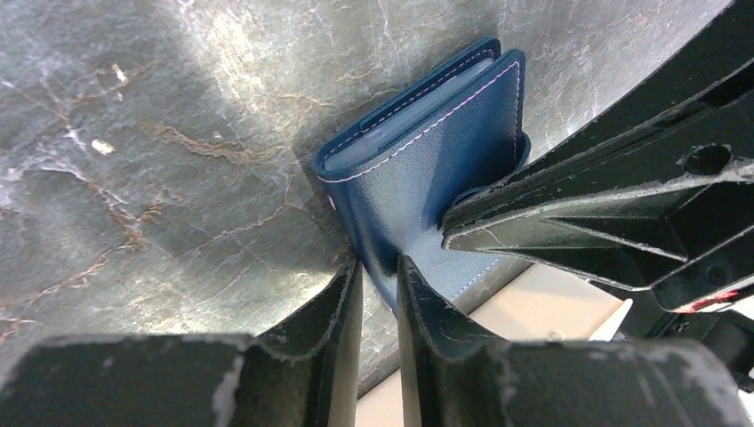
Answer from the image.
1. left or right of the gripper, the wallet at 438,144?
Pretty sure it's right.
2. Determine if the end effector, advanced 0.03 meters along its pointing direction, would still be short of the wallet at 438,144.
nope
